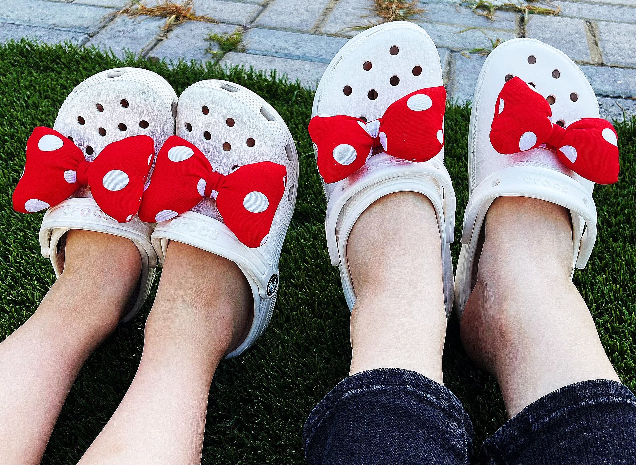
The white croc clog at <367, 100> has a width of 10 cm.
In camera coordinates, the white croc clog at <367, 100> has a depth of 62 cm.
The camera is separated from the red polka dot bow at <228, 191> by 57 cm.
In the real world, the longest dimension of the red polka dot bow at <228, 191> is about 9 cm.
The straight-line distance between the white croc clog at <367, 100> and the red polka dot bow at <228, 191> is 14 cm.
